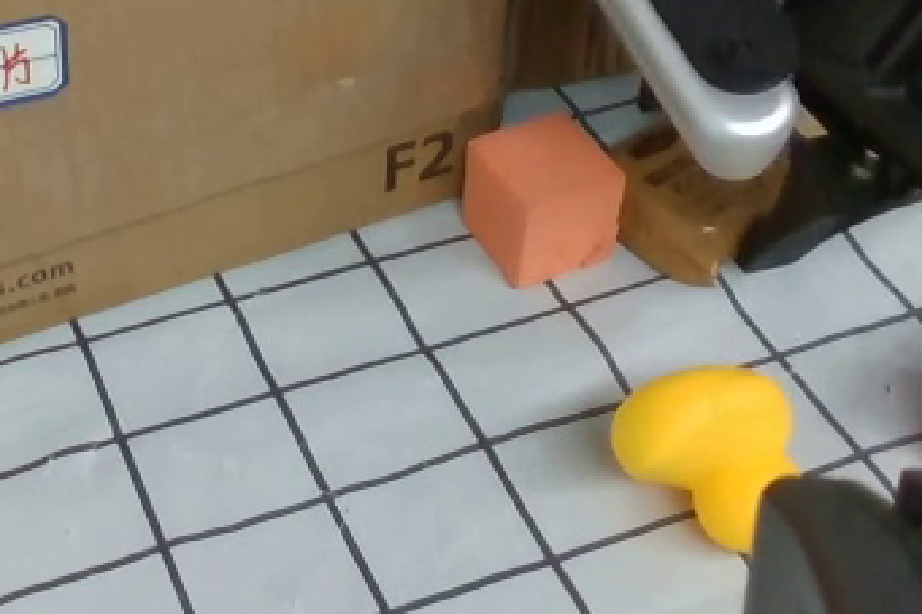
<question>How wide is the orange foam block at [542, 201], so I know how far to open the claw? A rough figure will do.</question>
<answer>Best guess: 2 in.</answer>
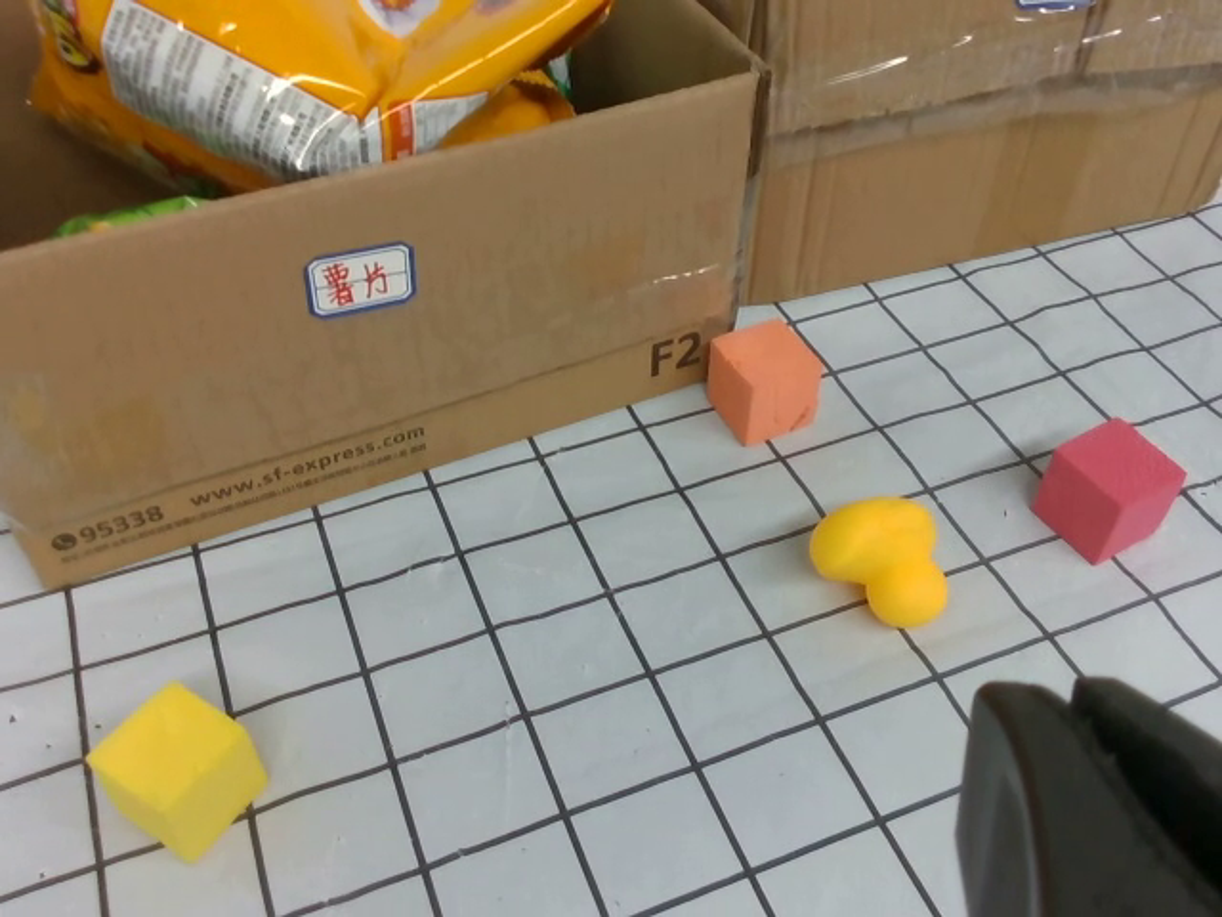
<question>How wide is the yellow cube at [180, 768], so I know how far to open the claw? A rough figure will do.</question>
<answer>Best guess: 2 in.</answer>
